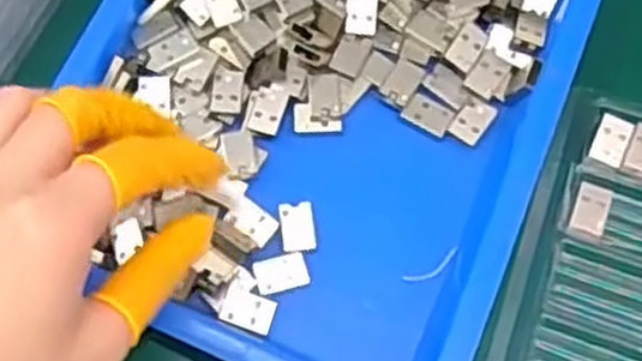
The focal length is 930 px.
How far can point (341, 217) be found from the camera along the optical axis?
0.35m

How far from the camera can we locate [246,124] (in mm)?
351

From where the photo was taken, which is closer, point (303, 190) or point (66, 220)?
point (66, 220)

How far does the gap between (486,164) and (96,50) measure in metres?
0.15

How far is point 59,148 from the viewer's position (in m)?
0.27

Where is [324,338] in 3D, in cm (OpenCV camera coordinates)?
(0.1, 5.5, 33.2)

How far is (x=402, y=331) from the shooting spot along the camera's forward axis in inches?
13.21

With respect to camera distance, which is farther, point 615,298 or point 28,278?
point 615,298

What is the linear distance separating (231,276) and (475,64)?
0.12 m

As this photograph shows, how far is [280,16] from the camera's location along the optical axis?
0.36 m

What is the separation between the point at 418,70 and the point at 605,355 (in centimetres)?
12.1

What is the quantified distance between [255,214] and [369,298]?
5.0 centimetres

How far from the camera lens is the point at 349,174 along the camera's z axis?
352 mm

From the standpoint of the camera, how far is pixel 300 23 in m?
0.36

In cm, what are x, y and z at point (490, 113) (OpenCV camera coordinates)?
(6.3, -2.6, 35.9)

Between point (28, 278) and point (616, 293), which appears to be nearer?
point (28, 278)

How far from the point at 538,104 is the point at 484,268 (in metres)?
0.06

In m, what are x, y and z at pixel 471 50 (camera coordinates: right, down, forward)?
(0.057, -0.050, 0.363)

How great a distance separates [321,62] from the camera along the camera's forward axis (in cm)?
36.0

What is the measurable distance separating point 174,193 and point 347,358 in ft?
0.28

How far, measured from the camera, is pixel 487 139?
1.171 ft
